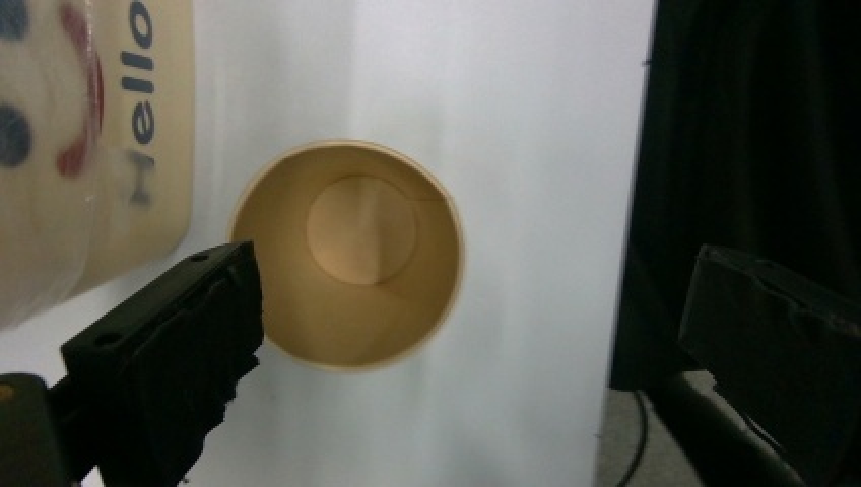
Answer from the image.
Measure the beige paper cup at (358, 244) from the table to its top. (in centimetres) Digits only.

8

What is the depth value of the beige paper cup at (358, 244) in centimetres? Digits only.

21

